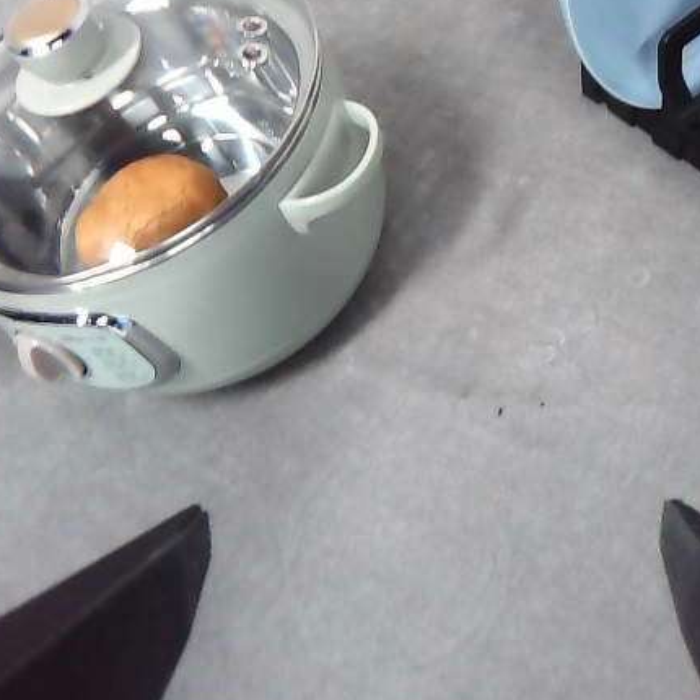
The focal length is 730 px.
**How far should you strafe to line up with the blue plate near (619, 4)?**
Right 4.4 inches.

**Do I correct left or right to get aligned with the lid near (188, 59)?**
Left.

**For the hand to aim right at the lid near (188, 59), up or down according to its camera?**
Up.

**In the wrist-mounted camera's frame, is an up or a down shift needed to point at the blue plate near (619, 4)?**
Up.

